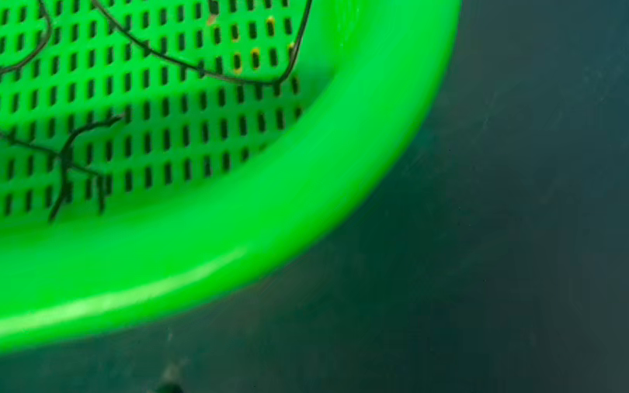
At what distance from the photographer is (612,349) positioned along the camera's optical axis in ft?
0.525

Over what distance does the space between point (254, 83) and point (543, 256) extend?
117mm

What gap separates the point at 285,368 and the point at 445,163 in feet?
0.270

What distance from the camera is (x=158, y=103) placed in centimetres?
19.9

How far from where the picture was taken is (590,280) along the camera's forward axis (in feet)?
0.545

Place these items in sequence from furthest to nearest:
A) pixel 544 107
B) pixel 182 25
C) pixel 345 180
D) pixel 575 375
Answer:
pixel 182 25 > pixel 544 107 > pixel 575 375 > pixel 345 180

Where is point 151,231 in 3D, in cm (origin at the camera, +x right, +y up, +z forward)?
(-2.5, -0.4, 9.0)

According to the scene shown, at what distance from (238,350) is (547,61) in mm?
146

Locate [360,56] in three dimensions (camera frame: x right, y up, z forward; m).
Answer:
(0.009, 0.024, 0.093)

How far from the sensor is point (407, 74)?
90 mm

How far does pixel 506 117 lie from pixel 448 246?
5.1cm

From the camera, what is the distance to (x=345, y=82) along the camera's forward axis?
0.093 meters

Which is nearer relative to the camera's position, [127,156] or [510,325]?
[510,325]

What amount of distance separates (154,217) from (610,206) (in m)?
0.151

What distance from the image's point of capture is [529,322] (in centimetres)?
16.7

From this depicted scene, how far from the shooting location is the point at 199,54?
0.202 metres

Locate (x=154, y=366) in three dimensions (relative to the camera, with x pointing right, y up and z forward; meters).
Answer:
(-0.047, -0.048, 0.184)

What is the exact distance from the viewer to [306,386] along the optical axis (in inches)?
6.84

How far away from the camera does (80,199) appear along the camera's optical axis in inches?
7.63

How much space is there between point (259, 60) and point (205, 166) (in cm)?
4.3

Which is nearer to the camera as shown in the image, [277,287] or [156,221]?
[156,221]

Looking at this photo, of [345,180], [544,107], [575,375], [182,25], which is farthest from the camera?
[182,25]

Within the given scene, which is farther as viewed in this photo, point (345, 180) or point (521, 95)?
point (521, 95)
